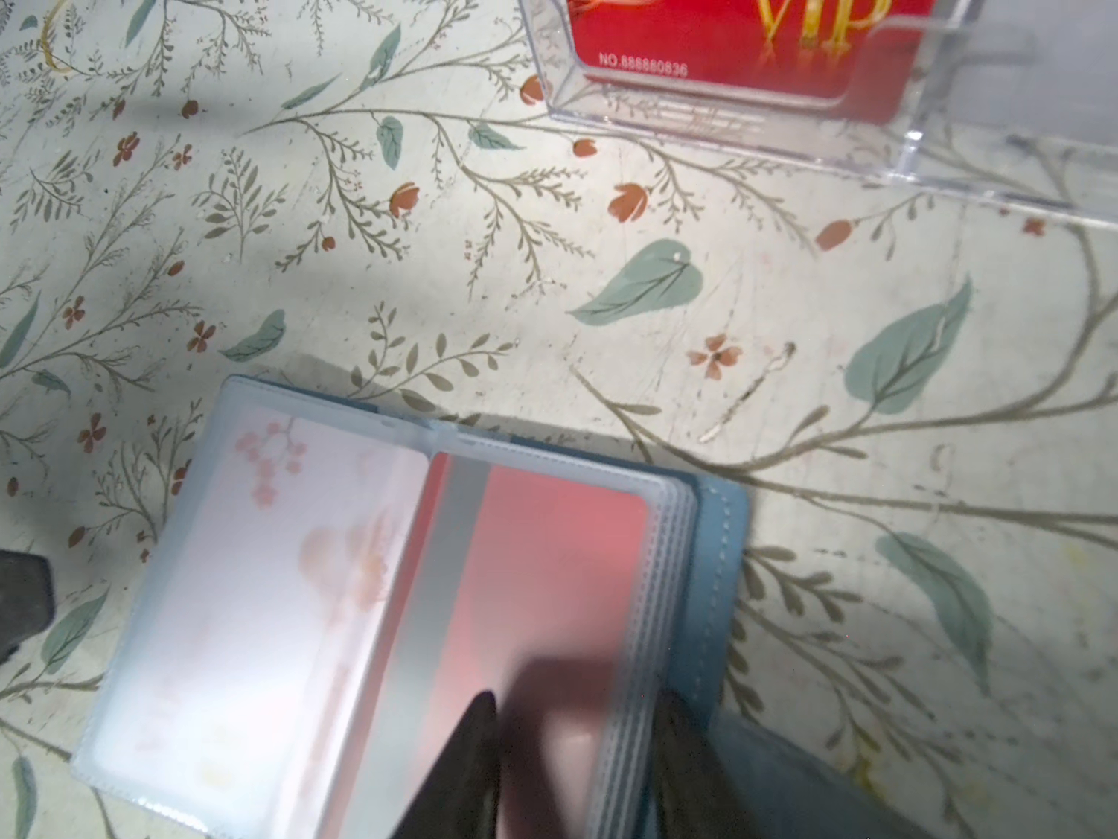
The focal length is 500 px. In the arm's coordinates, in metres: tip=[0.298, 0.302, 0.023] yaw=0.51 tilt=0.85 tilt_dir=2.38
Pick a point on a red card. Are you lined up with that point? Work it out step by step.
Red card: at (796, 48)
Spot straight below the gripper: (575, 722)
Offset right in the image ≈ 0.057 m
Offset up in the image ≈ 0.132 m
Image right, in the arm's axes = (cos(yaw), sin(yaw)) = (cos(0.51), sin(0.51)) = (0.873, 0.488)
Image up, in the arm's axes = (-sin(yaw), cos(yaw)) = (-0.488, 0.873)
Move = offset right × image right + offset up × image up = 0.057 × (0.873, 0.488) + 0.132 × (-0.488, 0.873) = (-0.015, 0.143) m
Goal = tip + move = (0.298, 0.302) + (-0.015, 0.143) = (0.283, 0.445) m
Length of the move = √((-0.015)² + 0.143²) = 0.144 m
Lined up (within 0.02 m)? 0.144 ≥ 0.02, so no
